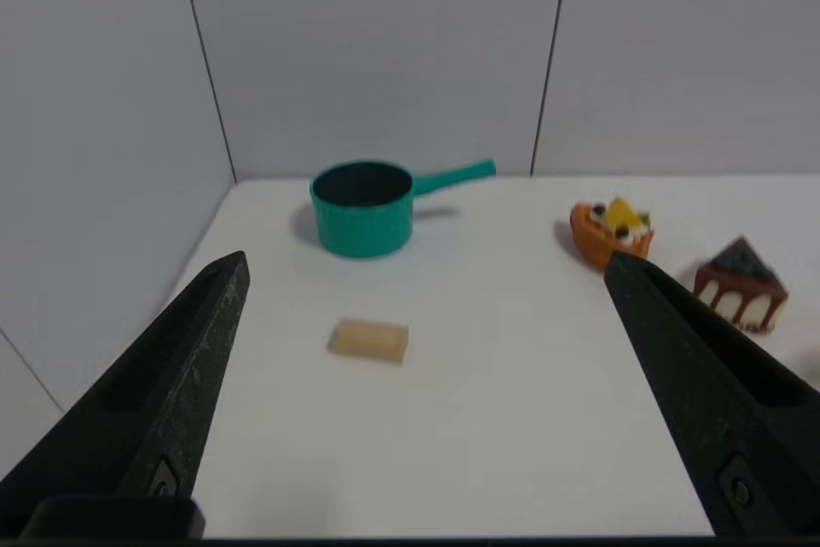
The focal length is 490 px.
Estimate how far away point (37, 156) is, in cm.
32.3
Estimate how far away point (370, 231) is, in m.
0.50
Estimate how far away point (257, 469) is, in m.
0.35
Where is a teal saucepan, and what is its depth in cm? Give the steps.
Location: (364, 192)
Endpoints: (403, 169), (403, 245)
Size in pixels = 245 − 169 = 76 px
True size ≈ 8.8 cm
Distance from the camera = focal length × true size ÷ size in pixels = 490 × 8.8 ÷ 76 = 56.7 cm
